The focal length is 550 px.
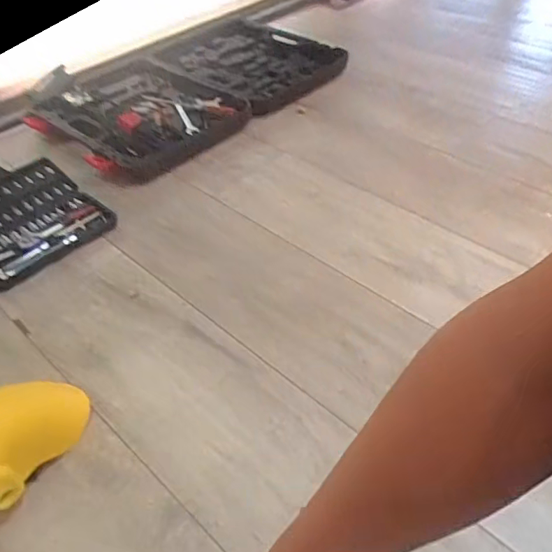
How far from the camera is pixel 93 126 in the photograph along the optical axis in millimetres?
1084

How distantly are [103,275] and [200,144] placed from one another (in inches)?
14.65

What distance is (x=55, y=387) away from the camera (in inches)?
26.23

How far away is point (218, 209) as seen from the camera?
38.41 inches

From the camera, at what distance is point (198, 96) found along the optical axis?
1173mm

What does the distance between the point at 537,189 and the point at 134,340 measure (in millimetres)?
753

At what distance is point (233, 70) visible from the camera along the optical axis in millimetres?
1263

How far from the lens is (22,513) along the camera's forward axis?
23.76 inches

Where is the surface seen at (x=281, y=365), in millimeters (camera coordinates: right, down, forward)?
(8, 119, 732)

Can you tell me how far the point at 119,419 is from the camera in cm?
67.8

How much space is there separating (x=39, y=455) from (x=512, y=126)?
3.405ft

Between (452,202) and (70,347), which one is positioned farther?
(452,202)

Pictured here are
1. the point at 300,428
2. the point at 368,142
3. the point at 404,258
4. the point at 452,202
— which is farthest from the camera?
the point at 368,142

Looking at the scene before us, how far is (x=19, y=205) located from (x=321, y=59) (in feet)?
2.49

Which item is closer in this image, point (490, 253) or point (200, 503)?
point (200, 503)

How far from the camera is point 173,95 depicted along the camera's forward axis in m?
1.20

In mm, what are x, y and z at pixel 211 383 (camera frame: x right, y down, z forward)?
(-84, 140, 714)

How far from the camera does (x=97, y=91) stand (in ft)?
4.01

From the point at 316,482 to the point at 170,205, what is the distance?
556 millimetres

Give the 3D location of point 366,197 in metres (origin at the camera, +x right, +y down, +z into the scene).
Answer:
(0.164, -0.143, 0.992)

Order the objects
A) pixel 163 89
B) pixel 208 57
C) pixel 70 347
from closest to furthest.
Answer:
pixel 70 347, pixel 163 89, pixel 208 57

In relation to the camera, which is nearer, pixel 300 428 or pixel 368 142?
pixel 300 428

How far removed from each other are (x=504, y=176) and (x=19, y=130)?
3.155ft
